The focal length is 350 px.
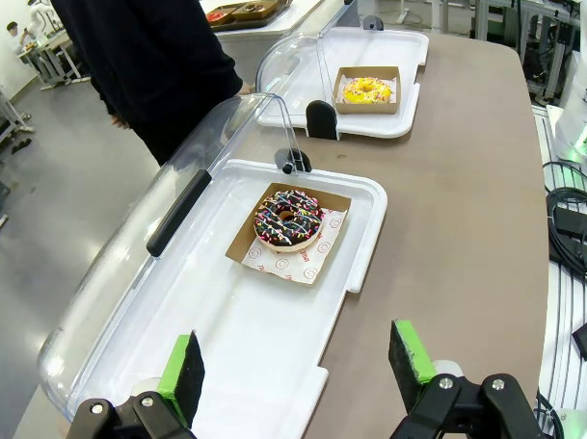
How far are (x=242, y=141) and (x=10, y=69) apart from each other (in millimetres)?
5485

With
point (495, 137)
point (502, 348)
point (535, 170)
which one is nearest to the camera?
point (502, 348)

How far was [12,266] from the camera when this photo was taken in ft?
6.20

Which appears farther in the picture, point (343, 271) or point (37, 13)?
point (37, 13)

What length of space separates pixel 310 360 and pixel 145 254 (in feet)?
0.70

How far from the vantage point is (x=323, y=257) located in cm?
44.4

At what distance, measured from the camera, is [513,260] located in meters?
0.41

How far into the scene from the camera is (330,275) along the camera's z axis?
1.430ft

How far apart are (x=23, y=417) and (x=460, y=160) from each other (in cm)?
213.6

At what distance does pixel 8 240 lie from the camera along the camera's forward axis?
2056 millimetres

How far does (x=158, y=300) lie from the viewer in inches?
18.37

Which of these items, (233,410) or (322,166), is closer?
(233,410)

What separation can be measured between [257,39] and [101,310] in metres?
1.09

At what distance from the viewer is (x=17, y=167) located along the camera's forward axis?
2.68 m

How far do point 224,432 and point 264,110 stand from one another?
387 millimetres

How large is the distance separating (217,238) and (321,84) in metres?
0.42

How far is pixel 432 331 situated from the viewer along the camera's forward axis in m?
0.38

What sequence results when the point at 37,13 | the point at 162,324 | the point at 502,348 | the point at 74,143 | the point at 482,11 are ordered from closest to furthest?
the point at 502,348, the point at 162,324, the point at 482,11, the point at 74,143, the point at 37,13

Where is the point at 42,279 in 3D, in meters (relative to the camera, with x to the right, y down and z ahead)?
(-1.553, 0.365, 1.752)

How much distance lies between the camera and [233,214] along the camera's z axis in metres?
0.54

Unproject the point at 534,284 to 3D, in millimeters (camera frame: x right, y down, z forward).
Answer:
(322, 84, 383)

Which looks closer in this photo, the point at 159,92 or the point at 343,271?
the point at 343,271

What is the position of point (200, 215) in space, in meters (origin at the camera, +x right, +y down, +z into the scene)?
(-0.150, -0.007, 0.546)
